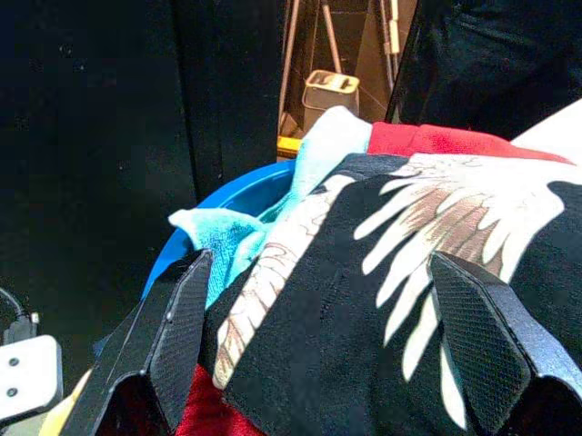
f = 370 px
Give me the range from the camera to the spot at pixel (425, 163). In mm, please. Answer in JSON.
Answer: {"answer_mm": 174}
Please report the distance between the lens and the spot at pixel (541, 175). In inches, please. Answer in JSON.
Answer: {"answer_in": 5.5}
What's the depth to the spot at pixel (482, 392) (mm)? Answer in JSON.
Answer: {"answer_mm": 80}
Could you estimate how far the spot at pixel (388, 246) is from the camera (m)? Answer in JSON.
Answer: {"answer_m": 0.125}
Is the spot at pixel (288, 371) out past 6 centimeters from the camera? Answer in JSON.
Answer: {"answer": true}
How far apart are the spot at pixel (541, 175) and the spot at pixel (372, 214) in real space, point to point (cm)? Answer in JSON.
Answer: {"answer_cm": 6.7}
